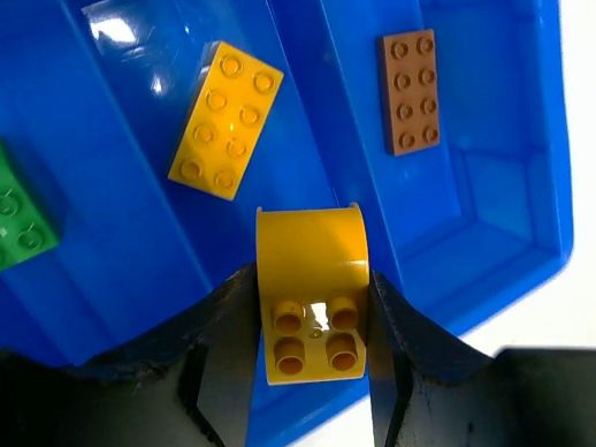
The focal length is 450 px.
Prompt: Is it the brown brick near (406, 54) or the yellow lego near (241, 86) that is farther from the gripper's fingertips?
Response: brown brick

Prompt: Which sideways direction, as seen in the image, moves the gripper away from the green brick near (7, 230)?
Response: right

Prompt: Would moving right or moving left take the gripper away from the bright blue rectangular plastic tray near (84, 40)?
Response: right

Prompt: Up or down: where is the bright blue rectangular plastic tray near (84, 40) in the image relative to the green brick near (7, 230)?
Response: up

